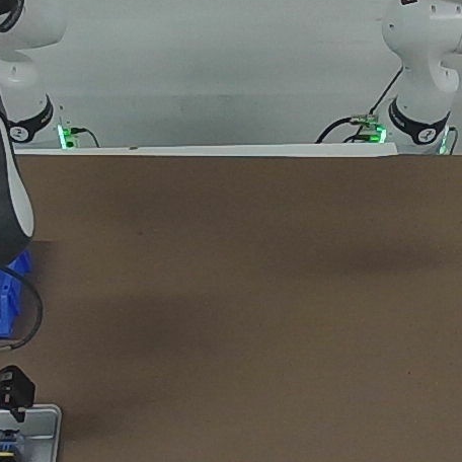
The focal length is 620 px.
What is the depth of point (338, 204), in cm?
117.5
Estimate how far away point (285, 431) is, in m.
0.916
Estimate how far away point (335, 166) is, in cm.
123.8
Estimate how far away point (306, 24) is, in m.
1.703
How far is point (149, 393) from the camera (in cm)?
94.5
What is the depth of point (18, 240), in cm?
60.9
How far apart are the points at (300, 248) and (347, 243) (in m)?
0.088
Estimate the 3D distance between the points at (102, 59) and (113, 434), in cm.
121.7
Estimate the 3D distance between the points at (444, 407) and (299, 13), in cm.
118.0
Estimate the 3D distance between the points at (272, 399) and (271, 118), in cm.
123.0
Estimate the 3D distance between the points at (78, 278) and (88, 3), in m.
0.913
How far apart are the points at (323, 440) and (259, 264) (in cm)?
32.8
